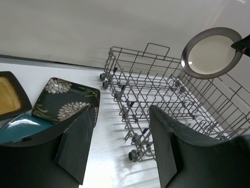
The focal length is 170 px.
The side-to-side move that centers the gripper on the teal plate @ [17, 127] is 0.274 m to the left.
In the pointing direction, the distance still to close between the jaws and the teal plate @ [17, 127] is 0.105 m.
